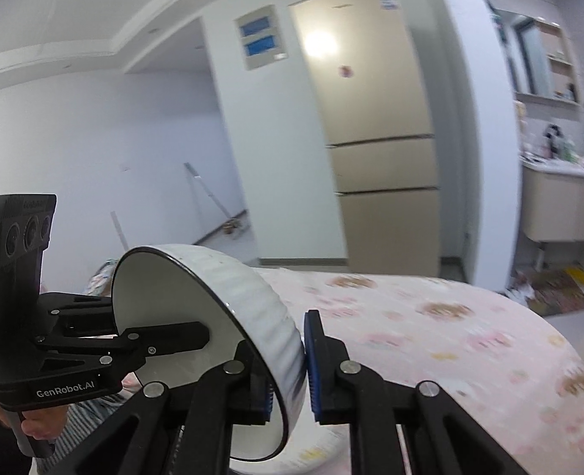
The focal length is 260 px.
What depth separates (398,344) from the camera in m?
0.35

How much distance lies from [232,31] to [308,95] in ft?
2.89

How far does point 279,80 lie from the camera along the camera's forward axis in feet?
5.38

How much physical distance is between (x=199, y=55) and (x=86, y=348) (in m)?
3.59

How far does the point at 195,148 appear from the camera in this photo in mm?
3184

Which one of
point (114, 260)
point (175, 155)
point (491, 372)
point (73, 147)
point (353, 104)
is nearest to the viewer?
point (491, 372)

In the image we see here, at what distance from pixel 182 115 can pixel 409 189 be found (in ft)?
9.88

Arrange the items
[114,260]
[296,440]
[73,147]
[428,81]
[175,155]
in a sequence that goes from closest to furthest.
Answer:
[296,440], [114,260], [428,81], [73,147], [175,155]

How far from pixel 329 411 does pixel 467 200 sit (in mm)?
1760

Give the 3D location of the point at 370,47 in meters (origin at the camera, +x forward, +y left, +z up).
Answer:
(0.928, -0.366, 0.884)

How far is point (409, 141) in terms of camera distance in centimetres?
106.5

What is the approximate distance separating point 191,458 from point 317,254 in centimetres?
213.8

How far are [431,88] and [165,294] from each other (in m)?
1.82

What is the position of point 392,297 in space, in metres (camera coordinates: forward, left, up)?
(0.457, -0.190, -0.112)

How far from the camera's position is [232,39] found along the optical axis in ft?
5.20

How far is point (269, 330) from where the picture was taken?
0.271ft

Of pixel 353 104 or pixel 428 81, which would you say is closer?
pixel 353 104

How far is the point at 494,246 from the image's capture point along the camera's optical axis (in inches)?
44.46

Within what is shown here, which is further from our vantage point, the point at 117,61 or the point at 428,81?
the point at 117,61

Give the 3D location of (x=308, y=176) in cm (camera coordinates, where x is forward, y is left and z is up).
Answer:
(189.8, -12.5, 45.7)

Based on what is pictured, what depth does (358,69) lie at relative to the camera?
1002mm

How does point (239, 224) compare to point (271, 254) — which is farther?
point (239, 224)

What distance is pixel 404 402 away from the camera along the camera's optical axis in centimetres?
6.3
